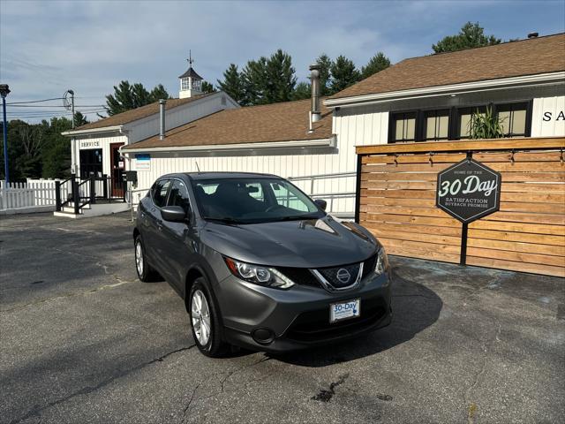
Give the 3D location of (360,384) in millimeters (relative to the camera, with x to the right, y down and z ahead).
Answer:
(600, 1326, 3129)

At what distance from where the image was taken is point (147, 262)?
18.5 ft

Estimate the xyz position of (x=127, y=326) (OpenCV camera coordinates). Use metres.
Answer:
(-1.64, 1.21, 4.30)

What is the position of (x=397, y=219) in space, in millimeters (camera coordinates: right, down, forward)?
(2110, 137, 7457)

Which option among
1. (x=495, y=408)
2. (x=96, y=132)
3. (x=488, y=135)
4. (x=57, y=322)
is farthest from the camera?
(x=96, y=132)

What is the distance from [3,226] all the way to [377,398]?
42.0 feet

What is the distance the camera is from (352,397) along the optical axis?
2947mm

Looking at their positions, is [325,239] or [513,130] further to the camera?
[513,130]

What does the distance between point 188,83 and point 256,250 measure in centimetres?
2608

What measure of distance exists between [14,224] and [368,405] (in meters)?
13.1

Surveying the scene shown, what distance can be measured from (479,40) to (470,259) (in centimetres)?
3980

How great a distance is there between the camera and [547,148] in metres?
5.92

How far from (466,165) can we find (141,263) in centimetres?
531

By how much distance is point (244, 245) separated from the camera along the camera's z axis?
3330 mm

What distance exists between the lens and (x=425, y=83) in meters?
9.89

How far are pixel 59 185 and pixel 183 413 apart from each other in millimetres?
14809

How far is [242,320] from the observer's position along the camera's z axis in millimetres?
3137

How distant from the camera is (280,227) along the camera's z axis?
12.5 ft

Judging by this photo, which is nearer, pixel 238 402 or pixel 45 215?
pixel 238 402

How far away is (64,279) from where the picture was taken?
6180 mm

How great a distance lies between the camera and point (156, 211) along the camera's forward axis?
17.1ft

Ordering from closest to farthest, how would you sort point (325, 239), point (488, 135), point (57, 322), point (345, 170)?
point (325, 239) < point (57, 322) < point (488, 135) < point (345, 170)

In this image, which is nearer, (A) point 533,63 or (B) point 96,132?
(A) point 533,63
